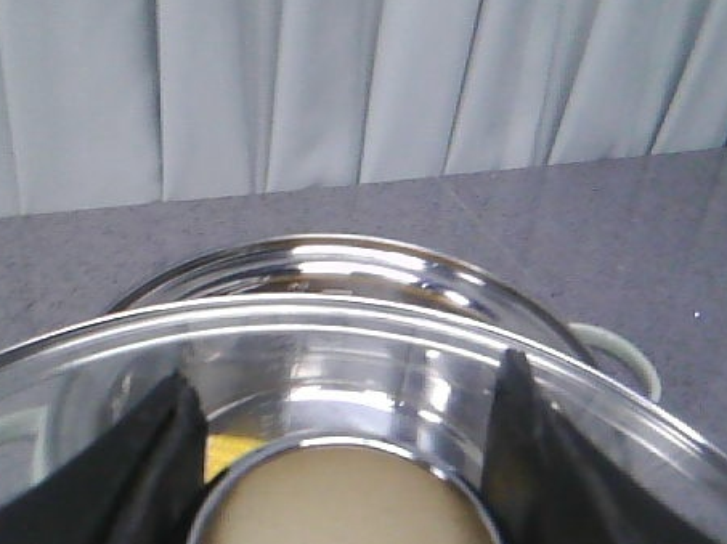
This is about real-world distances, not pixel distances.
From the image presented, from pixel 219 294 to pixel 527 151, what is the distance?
1.737 ft

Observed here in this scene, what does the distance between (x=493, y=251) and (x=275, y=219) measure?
0.20 metres

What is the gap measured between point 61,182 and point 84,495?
2.041ft

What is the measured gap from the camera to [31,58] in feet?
1.93

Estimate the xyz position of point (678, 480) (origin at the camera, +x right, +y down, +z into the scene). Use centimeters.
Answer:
(6.7, 4.5, 17.0)

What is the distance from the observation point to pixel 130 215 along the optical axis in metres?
0.68

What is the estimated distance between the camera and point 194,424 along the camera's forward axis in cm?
11.3

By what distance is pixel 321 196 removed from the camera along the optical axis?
2.446ft

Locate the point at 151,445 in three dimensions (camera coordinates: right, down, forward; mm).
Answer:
(-26, 21, 97)

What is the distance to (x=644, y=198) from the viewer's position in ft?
2.67

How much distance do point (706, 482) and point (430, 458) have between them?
0.294 ft

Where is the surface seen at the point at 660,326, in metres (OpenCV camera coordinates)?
(0.235, 0.043, 0.627)

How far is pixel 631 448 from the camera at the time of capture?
17.5 centimetres

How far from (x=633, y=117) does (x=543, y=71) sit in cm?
14.5

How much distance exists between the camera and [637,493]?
0.09 metres

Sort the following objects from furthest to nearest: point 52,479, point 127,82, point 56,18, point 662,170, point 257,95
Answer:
point 662,170
point 257,95
point 127,82
point 56,18
point 52,479

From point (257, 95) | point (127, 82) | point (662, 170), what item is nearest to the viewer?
point (127, 82)

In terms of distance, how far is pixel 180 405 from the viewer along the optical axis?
0.11 metres

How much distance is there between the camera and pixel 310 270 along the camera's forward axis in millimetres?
414

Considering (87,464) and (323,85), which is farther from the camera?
(323,85)

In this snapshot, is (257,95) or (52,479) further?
(257,95)

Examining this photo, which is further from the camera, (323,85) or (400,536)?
(323,85)

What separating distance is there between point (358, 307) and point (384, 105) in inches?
21.94
